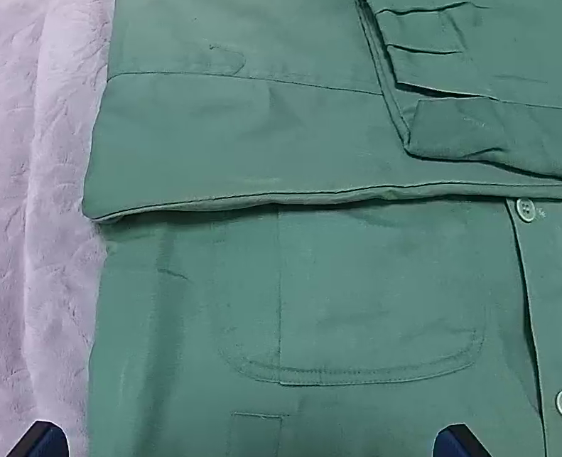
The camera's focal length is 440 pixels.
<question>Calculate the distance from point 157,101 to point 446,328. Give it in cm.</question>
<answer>19.4 centimetres</answer>
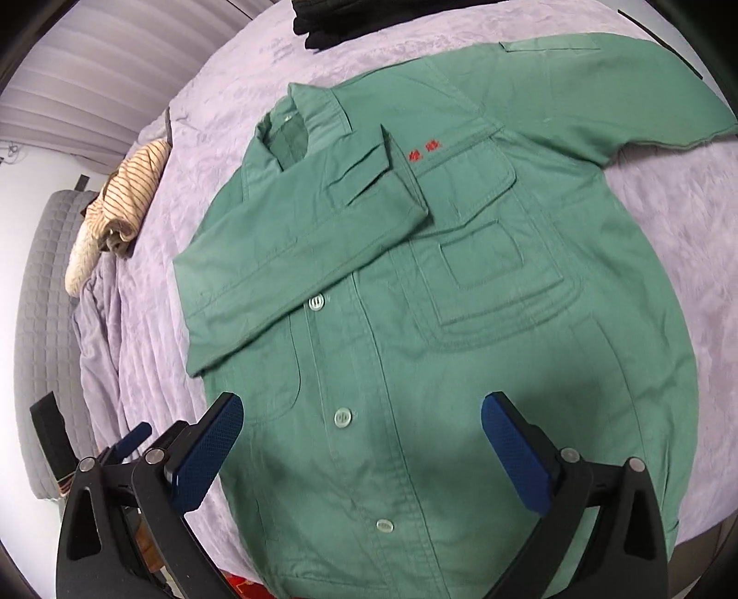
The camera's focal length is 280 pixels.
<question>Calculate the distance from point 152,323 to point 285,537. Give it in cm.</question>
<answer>48.9 centimetres</answer>
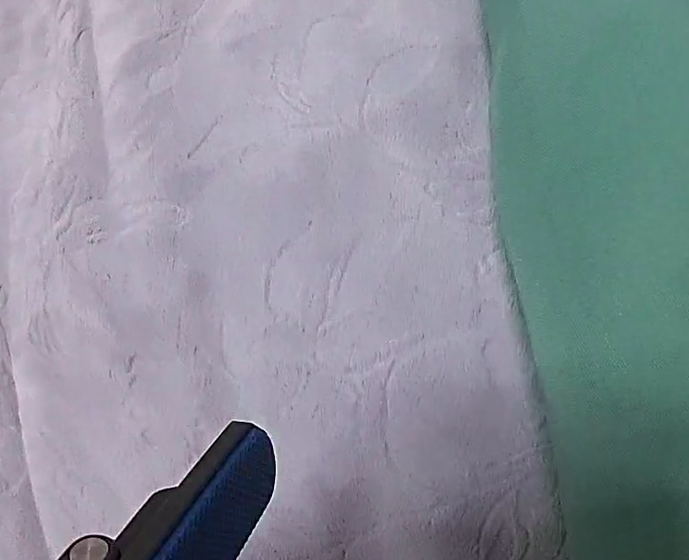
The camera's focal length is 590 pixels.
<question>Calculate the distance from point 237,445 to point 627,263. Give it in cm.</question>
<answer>9.7 centimetres</answer>
